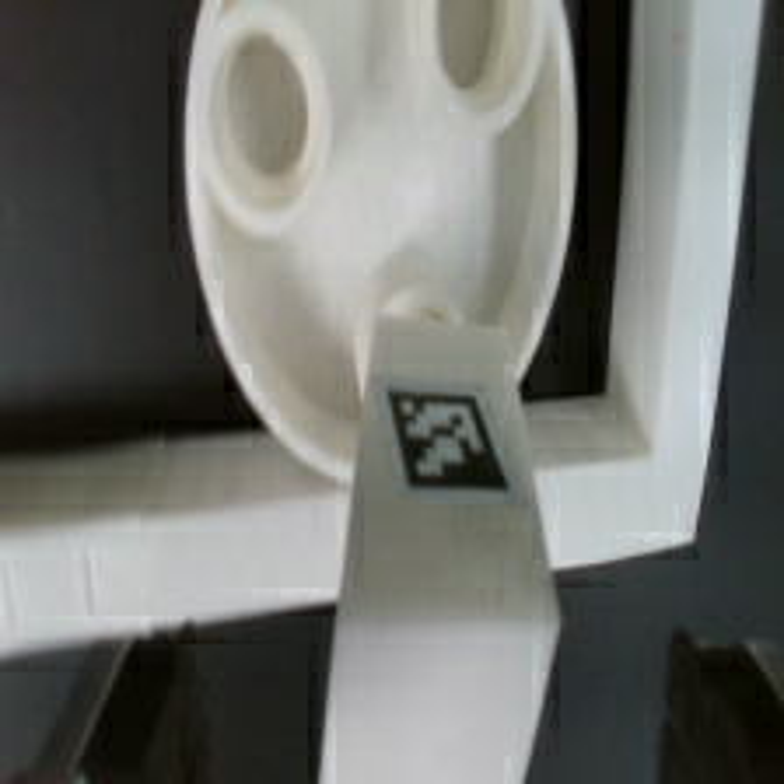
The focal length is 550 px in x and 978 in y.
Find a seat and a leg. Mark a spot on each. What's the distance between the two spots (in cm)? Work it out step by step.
Seat: pixel (351, 159), depth ≈ 16.2 cm
Leg: pixel (442, 561), depth ≈ 8.9 cm
Offset in the image plane ≈ 5.7 cm
Depth offset = 16.2 - 8.9 = 7.3 cm
Straight-line distance = √(offset in the image plane² + depth offset²) = √(5.7² + 7.3²) = 9.3 cm
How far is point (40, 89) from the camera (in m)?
0.152
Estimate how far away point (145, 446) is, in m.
0.177
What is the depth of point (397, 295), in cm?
17.1
